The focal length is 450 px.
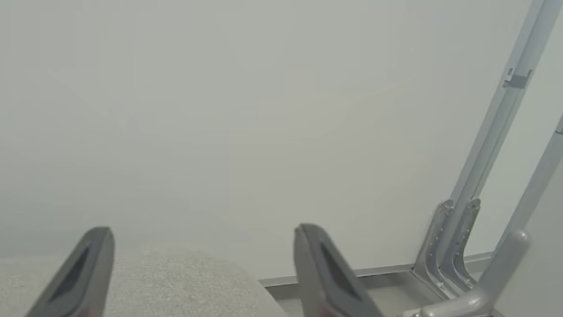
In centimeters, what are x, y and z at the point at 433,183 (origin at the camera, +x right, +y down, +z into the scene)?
(28.1, 5.0, 91.1)

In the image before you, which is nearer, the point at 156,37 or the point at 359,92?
the point at 156,37

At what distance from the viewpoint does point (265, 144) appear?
0.721m

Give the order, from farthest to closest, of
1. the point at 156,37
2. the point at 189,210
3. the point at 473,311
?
1. the point at 473,311
2. the point at 189,210
3. the point at 156,37

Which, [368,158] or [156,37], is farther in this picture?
[368,158]

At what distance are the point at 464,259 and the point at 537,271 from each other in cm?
23.8

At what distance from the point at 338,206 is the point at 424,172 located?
6.91 inches

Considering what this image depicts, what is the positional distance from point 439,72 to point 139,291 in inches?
25.16

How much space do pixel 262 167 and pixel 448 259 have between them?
492 mm

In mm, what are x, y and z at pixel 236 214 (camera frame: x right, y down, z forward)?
(-77, 94, 752)

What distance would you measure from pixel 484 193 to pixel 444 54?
12.28 inches

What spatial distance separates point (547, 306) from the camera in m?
0.759

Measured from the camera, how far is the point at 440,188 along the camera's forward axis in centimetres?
92.7

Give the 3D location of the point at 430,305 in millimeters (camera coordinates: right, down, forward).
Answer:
(305, 307, 976)

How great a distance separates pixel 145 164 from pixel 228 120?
14.1 cm

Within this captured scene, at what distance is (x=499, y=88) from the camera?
87.4 centimetres

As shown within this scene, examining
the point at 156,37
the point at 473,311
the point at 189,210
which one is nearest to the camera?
the point at 156,37

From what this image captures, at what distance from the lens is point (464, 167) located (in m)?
0.924

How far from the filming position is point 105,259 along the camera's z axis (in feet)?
0.301

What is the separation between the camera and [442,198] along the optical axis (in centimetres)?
94.1

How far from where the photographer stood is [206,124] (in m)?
0.662

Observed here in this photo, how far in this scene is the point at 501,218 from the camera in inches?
36.30
